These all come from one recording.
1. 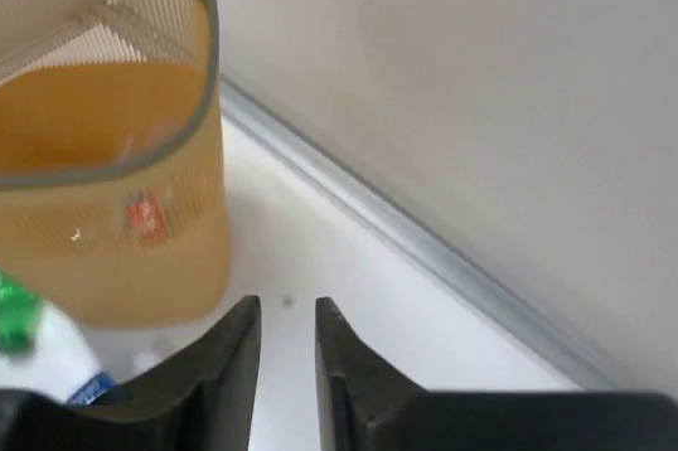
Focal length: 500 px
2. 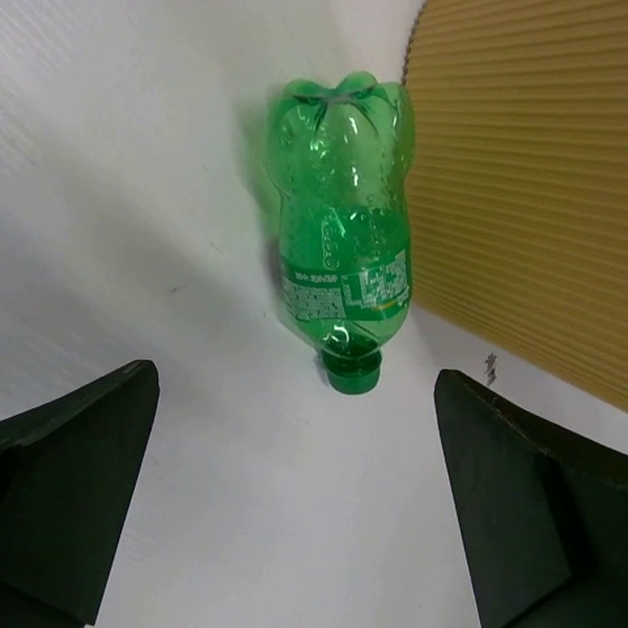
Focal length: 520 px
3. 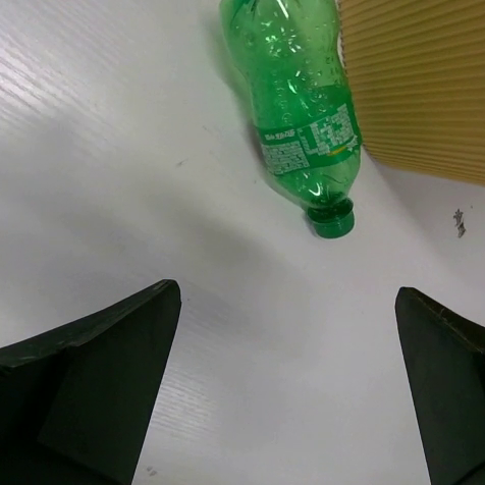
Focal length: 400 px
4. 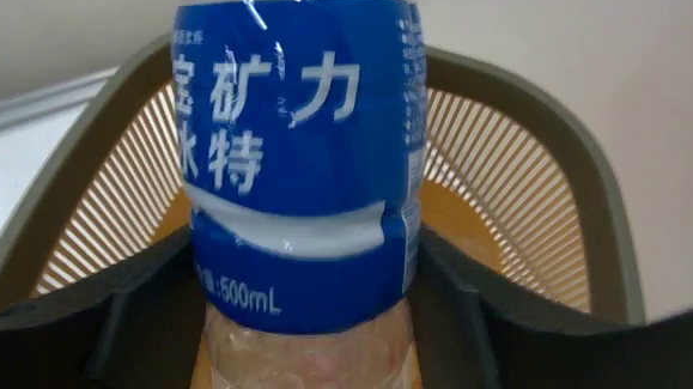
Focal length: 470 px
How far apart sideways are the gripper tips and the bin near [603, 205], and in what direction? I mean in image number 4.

13.7 cm to the right

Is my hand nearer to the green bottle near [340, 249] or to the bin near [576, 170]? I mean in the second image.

the green bottle

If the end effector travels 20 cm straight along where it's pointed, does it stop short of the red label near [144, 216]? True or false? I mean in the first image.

false

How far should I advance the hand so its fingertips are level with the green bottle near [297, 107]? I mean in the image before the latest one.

11.0 cm

